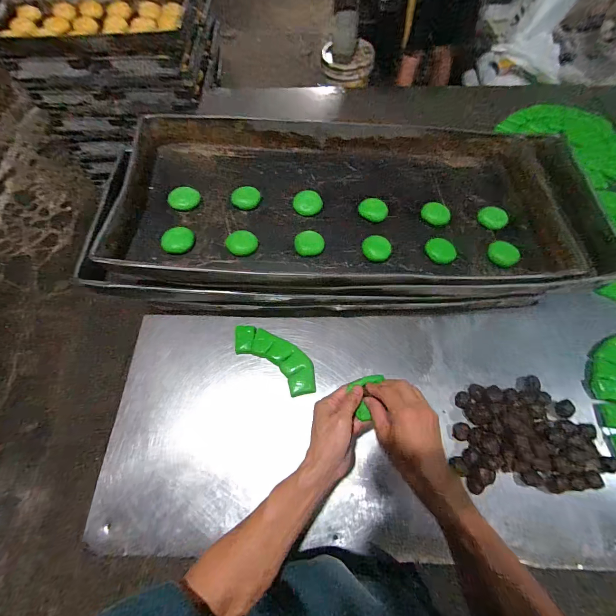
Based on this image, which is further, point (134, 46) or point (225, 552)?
point (134, 46)

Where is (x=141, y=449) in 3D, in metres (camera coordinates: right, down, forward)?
(-0.287, 0.244, 0.530)

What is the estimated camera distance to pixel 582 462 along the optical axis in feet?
1.63

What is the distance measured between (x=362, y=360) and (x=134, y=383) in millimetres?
434

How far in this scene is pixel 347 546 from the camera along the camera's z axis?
474mm

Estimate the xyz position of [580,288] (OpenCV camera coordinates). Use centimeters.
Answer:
(50.7, -3.6, 57.2)

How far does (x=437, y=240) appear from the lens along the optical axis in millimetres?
568

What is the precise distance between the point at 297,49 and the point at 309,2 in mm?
207

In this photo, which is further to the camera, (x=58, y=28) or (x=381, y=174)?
(x=58, y=28)

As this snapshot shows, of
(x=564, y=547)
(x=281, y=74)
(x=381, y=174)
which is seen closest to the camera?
(x=564, y=547)

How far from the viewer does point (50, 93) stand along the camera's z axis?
122.4 centimetres

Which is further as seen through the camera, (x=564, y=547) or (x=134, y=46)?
(x=134, y=46)

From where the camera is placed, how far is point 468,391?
0.56 metres

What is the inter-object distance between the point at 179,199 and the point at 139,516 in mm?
556

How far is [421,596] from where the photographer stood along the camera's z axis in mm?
433

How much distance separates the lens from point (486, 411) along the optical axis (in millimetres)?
541

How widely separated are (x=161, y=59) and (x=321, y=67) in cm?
88.8

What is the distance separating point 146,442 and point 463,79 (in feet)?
8.34

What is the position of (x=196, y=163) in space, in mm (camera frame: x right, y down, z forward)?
(-238, -307, 653)

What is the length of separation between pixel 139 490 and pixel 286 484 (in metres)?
0.30

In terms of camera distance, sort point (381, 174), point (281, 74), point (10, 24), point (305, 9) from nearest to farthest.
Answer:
point (381, 174) < point (10, 24) < point (305, 9) < point (281, 74)

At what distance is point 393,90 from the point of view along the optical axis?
1.66m

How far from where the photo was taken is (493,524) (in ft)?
1.57
